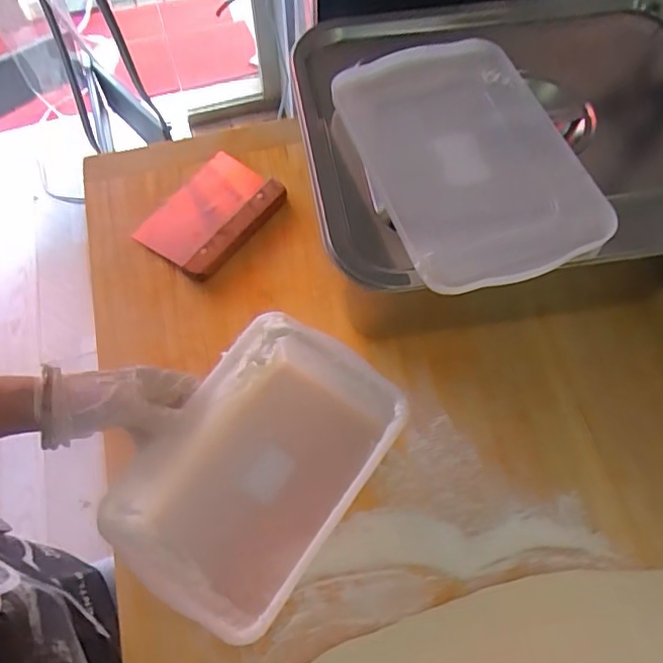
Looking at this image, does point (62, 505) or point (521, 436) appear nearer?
point (521, 436)

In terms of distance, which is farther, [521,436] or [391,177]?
[521,436]

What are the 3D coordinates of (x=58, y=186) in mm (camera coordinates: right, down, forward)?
(-770, -409, 1621)

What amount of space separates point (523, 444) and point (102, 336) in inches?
16.78

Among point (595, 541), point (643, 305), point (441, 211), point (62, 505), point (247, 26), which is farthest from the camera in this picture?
point (247, 26)

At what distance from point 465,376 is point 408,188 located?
0.651ft

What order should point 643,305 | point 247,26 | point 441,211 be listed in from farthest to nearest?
point 247,26
point 643,305
point 441,211

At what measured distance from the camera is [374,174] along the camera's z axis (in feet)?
1.57

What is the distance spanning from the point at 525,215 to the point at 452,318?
5.92 inches

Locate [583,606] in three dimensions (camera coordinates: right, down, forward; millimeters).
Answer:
(210, 229, 479)

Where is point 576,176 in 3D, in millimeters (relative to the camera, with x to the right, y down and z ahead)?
(195, -123, 457)

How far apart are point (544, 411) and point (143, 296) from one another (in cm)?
41.6

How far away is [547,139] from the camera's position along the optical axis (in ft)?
1.58

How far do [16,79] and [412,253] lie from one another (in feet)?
4.06

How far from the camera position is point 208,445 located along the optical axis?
0.53m

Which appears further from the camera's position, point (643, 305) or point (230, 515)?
point (643, 305)

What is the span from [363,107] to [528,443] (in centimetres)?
34.5

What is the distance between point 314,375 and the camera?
1.655 feet

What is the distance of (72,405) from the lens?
41.5 centimetres

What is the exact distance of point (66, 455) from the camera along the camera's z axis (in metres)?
1.26

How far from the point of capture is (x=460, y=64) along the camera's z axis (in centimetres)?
51.3

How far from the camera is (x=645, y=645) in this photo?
47.2cm

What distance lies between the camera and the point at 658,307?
0.60m
